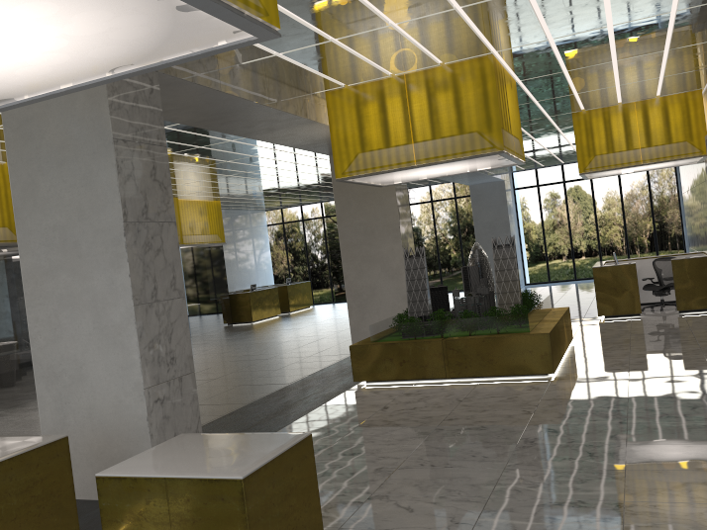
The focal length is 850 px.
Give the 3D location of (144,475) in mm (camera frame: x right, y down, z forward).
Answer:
(-1573, 1617, 6283)

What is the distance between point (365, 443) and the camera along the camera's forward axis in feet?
40.2

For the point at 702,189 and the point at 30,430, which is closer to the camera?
the point at 30,430

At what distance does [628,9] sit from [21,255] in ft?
33.2

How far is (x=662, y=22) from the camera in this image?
636 inches

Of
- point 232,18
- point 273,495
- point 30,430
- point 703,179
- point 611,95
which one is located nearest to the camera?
point 232,18

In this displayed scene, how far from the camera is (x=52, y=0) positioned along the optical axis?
418cm

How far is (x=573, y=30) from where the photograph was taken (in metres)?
15.5

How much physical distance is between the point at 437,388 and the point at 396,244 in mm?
6961

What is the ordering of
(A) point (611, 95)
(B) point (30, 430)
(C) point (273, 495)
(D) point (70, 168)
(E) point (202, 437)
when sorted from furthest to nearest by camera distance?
(A) point (611, 95)
(B) point (30, 430)
(D) point (70, 168)
(E) point (202, 437)
(C) point (273, 495)

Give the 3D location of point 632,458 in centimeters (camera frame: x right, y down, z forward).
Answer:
(300, 219, 1061)

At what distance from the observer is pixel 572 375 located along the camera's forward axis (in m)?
16.9

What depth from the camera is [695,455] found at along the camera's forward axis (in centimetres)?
1059

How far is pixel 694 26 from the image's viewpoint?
16972 millimetres

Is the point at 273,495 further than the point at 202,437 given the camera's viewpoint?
No

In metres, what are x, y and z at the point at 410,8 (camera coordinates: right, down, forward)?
(0.72, -3.50, 12.26)

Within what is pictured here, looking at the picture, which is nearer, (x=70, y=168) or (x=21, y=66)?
(x=21, y=66)

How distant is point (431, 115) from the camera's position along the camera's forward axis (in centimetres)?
1666

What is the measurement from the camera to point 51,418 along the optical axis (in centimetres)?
1011

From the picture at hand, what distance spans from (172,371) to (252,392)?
7705mm

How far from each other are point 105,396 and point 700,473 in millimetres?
6383

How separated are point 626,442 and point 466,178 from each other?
28.8 m

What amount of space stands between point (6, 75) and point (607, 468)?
7780 mm
